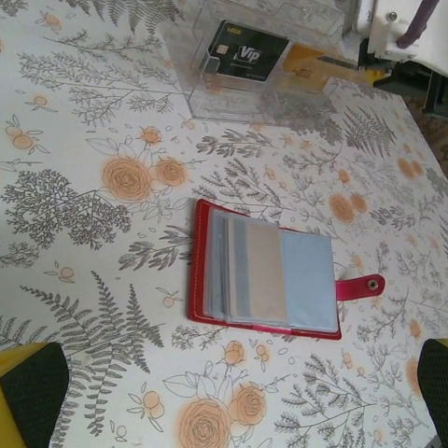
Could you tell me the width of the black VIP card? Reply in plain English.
Roughly 50 mm.

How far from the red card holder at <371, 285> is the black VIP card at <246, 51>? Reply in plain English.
The distance is about 267 mm.

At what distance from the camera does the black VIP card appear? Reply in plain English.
The camera is 369 mm from the black VIP card.

